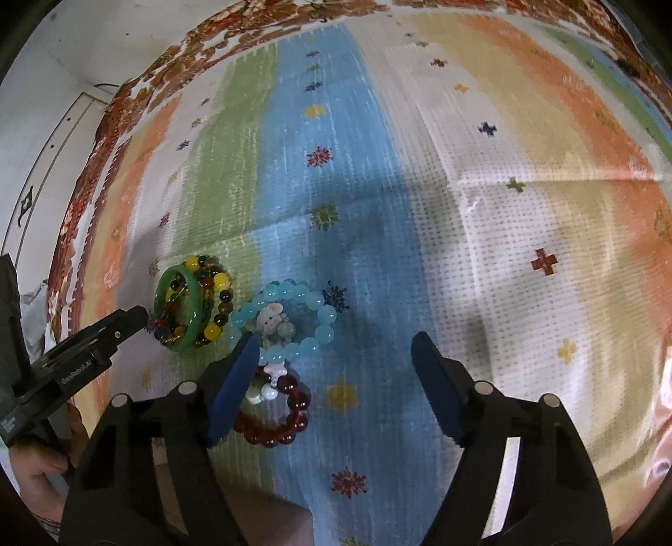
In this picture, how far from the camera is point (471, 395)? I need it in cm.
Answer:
7.0 centimetres
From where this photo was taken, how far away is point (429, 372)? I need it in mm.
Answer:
93 millimetres
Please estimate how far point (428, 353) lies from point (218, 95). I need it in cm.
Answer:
42.9 centimetres
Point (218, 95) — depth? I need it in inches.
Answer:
11.8 inches
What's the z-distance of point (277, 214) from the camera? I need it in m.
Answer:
0.188 metres
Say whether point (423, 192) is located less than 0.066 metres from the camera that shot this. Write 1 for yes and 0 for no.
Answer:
0
